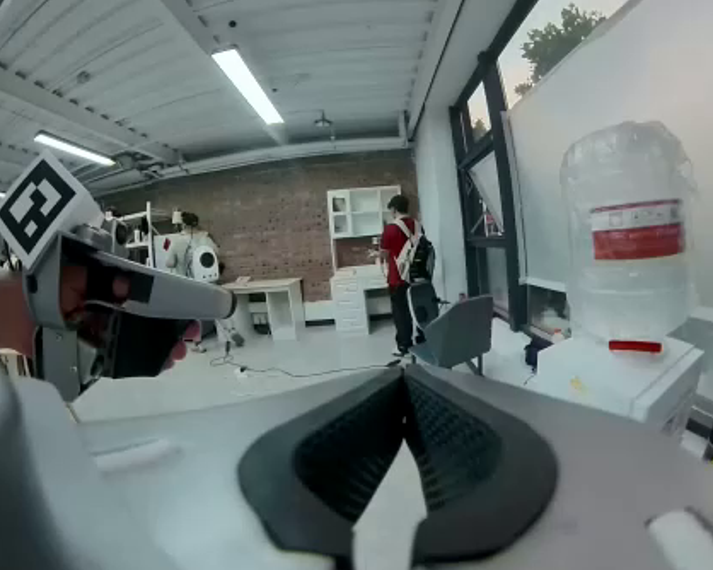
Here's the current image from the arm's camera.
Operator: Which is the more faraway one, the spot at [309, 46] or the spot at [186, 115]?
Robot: spot at [186, 115]
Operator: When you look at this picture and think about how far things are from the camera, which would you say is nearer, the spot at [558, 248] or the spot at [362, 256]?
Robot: spot at [558, 248]
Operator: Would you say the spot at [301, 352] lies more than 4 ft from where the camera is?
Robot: yes
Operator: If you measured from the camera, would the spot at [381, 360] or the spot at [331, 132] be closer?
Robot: spot at [381, 360]
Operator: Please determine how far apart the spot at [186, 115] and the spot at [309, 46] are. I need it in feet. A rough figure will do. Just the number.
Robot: 6
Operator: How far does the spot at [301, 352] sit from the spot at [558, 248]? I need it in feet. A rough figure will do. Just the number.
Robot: 9
